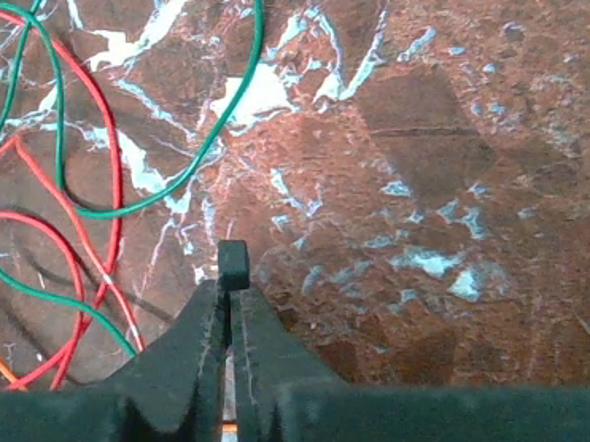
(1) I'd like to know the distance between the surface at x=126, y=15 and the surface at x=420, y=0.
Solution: 88 mm
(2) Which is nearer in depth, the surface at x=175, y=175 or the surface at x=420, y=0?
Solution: the surface at x=420, y=0
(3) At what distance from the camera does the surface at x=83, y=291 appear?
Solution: 178 mm
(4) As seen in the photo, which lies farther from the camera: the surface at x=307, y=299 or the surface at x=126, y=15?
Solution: the surface at x=126, y=15
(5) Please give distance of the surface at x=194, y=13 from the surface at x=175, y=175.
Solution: 45 mm
